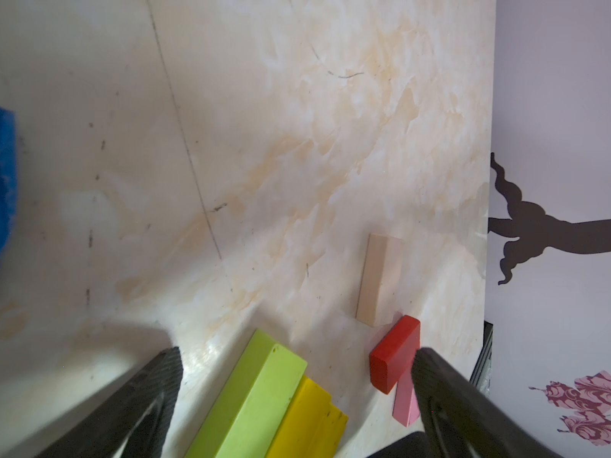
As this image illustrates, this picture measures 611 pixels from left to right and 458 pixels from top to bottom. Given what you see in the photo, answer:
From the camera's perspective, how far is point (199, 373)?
9.9 cm

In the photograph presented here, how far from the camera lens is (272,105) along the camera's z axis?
4.27 inches

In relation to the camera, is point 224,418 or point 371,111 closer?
point 224,418

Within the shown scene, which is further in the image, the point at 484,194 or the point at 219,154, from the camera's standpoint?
the point at 484,194

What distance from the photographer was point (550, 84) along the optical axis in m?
0.41

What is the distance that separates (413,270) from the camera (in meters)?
0.24

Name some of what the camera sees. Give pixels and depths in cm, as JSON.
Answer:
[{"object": "green block", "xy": [256, 400], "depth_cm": 11.1}, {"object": "red block", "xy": [395, 358], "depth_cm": 20.6}]

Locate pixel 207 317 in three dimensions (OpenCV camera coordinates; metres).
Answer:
(-0.038, 0.032, 0.098)

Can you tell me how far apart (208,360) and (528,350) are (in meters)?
0.72

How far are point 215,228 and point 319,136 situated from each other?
7.1 centimetres

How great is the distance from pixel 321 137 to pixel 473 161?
0.30m

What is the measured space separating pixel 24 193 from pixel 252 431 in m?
0.11

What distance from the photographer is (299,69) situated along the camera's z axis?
0.384 feet

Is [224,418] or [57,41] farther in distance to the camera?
[224,418]

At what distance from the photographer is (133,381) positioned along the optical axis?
0.251 ft

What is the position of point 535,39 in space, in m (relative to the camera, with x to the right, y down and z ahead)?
(0.355, -0.275, 0.403)

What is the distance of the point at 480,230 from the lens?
1.346 ft

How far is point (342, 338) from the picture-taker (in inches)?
6.69
